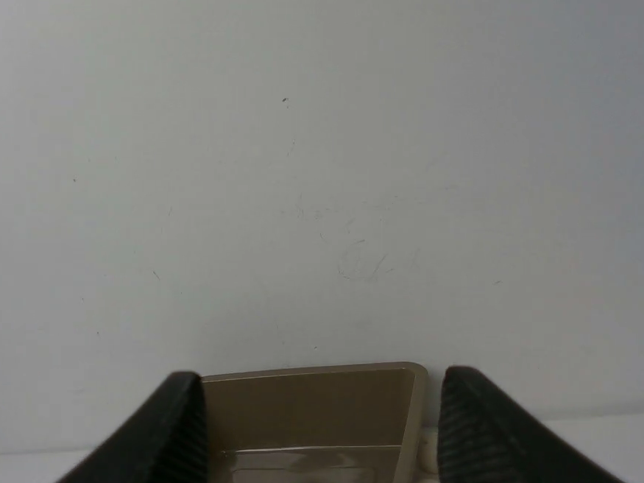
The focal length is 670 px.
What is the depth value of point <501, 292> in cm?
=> Around 71.4 cm.
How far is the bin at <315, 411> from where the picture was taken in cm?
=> Around 77.9 cm.
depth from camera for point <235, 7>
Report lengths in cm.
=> Around 66.6 cm.
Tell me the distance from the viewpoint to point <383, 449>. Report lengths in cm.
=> Around 75.6 cm.
